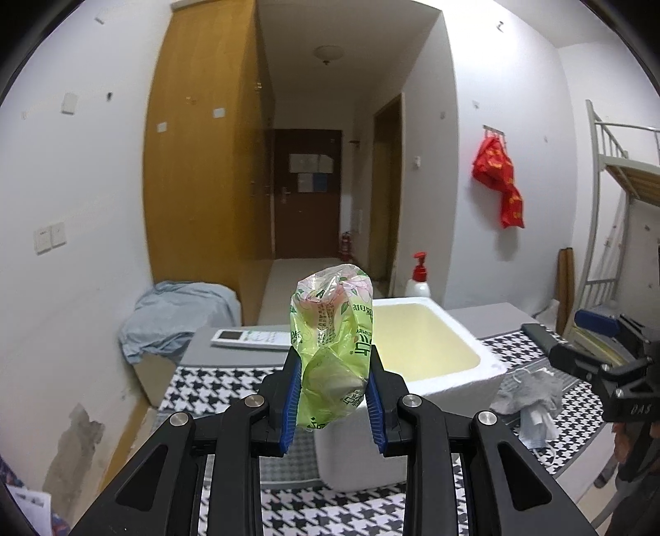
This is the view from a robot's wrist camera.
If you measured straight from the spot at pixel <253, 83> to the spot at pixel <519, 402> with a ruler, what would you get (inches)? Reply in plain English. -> About 83.9 inches, straight-line.
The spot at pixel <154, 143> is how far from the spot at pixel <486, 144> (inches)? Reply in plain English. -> About 77.6 inches.
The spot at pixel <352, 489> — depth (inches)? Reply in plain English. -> 8.5 inches from the camera.
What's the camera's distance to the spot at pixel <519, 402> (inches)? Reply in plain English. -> 11.0 inches or so.
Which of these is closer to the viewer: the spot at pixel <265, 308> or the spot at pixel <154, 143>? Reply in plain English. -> The spot at pixel <154, 143> is the nearer one.
